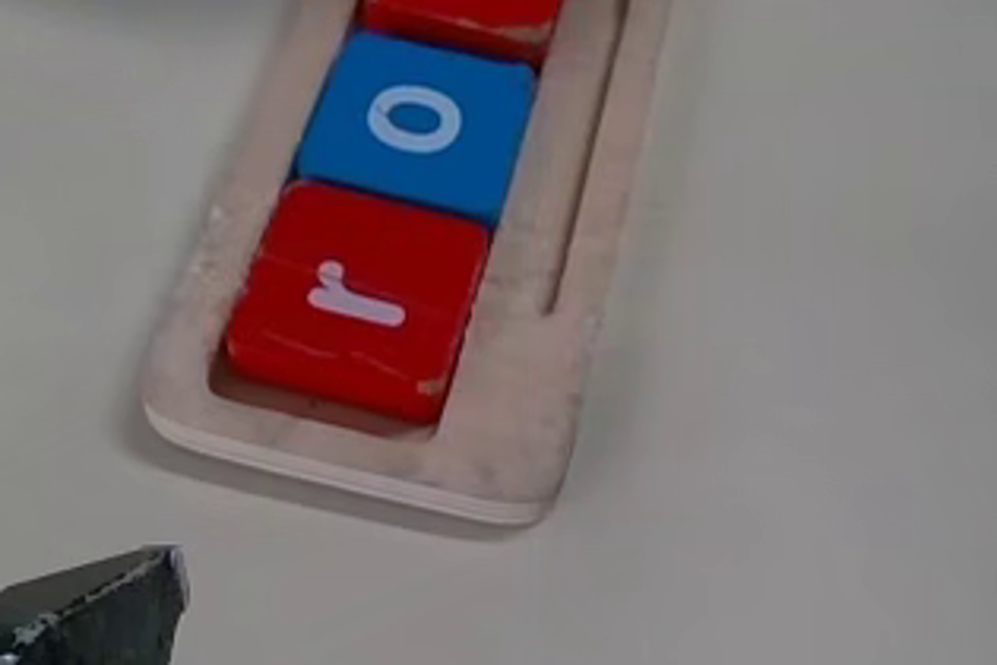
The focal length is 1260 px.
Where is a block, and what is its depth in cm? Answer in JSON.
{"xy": [419, 125], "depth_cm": 19.1}
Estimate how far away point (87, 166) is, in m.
0.190
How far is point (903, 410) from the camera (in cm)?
18.9
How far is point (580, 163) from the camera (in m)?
0.197
